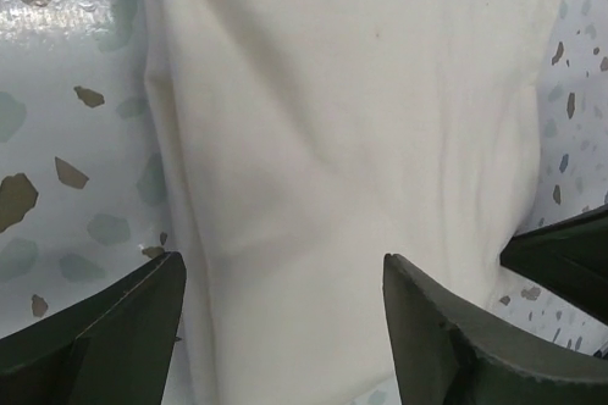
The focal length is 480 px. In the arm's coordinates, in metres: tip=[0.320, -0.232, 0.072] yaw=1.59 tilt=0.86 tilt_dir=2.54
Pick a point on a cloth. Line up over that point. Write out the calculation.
Cloth: at (342, 71)
Where the gripper would land: (200, 220)
Offset right in the picture ~ 0.044 m
Offset up in the picture ~ 0.061 m
Picture right, in the arm's axes = (cos(yaw), sin(yaw)) = (cos(1.59), sin(1.59)) = (-0.019, 1.000)
Picture up, in the arm's axes = (-sin(yaw), cos(yaw)) = (-1.000, -0.019)
Move = offset right * picture right + offset up * picture up = 0.044 * (-0.019, 1.000) + 0.061 * (-1.000, -0.019) = (-0.062, 0.043) m
Target = tip + move = (0.320, -0.232) + (-0.062, 0.043) = (0.258, -0.189) m
Distance to move = sqrt((-0.062)**2 + 0.043**2) = 0.075 m
Lined up before moving (within 0.02 m)? 0.075 >= 0.02, so no
